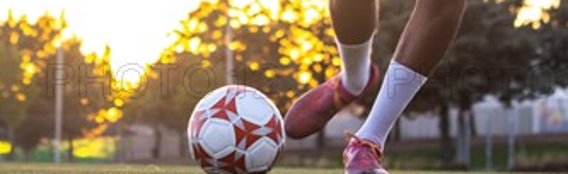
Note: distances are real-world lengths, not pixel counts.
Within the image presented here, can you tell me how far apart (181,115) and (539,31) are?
13701mm

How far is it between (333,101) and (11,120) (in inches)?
1614

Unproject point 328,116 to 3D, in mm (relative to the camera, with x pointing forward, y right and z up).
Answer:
(5764, 222, -150)

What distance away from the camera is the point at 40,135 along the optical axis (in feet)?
162

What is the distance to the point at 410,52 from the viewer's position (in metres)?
5.11

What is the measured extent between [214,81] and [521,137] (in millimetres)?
13767

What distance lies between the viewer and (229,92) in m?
5.74

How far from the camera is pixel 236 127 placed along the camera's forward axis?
17.9 feet

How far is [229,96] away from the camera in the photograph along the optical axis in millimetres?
5705

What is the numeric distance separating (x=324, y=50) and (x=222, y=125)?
31037mm

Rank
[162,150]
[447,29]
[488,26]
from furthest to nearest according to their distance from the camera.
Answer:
[162,150]
[488,26]
[447,29]

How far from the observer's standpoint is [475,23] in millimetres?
35133

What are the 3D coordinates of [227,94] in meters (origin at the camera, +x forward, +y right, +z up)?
(5.73, -0.28, -0.04)

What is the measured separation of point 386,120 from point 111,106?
42.9m

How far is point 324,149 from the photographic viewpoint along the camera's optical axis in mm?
45704

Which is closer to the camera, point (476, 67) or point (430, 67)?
point (430, 67)

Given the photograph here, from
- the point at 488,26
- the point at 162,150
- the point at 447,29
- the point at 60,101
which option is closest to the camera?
the point at 447,29

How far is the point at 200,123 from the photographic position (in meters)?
5.62

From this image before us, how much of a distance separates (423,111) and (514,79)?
320 cm

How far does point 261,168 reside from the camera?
218 inches

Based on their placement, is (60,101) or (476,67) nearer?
(476,67)

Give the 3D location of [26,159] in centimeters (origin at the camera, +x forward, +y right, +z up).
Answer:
(5038, -1147, -323)

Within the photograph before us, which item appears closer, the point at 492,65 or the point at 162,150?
the point at 492,65
